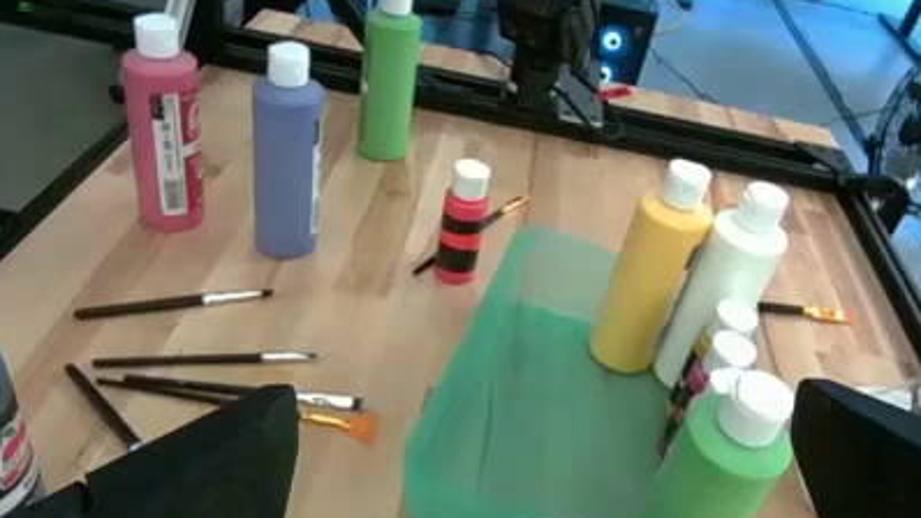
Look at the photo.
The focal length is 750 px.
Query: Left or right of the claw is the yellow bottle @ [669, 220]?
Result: right
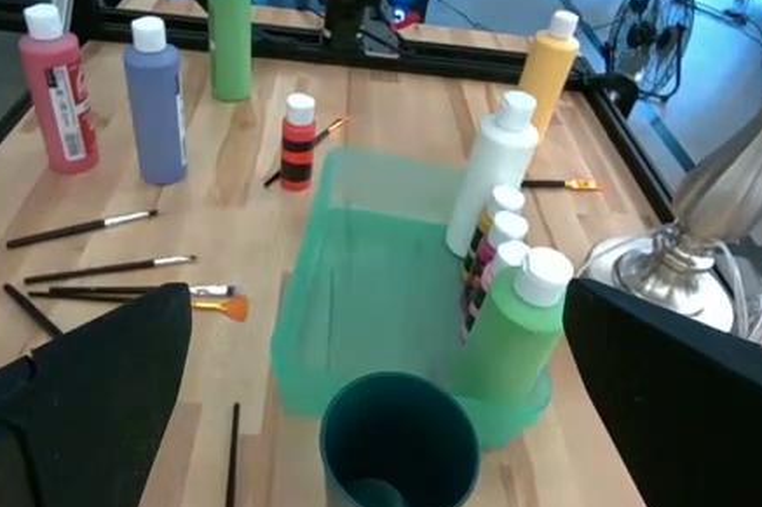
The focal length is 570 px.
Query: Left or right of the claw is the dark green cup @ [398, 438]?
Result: right
